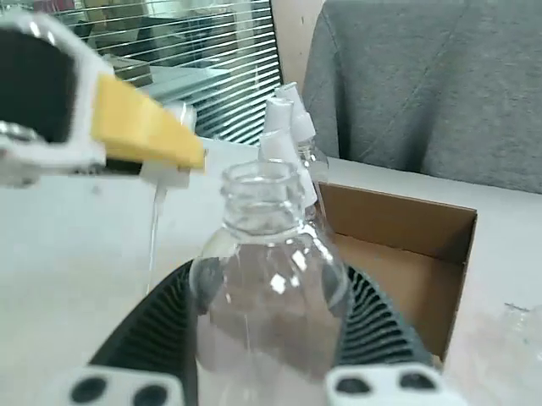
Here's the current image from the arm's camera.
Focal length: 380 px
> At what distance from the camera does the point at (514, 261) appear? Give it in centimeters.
Somewhere near 36.8cm.
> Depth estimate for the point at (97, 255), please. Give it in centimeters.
I'd estimate 42.3cm.
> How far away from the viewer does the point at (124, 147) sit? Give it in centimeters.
Roughly 15.1cm.
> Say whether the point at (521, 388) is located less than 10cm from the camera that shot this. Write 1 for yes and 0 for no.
0
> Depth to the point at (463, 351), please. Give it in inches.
Its depth is about 11.2in.
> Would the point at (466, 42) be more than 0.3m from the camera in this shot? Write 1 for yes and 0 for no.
1
